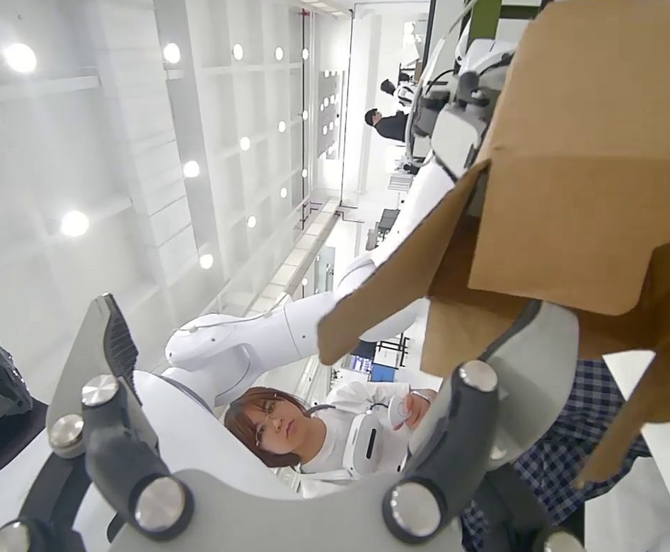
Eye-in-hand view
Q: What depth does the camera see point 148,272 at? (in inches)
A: 177.8
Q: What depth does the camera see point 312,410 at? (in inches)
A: 36.1
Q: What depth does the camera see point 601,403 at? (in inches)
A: 23.3
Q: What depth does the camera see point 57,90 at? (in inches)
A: 128.9
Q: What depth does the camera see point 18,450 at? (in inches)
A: 13.0
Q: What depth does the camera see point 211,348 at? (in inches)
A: 18.9
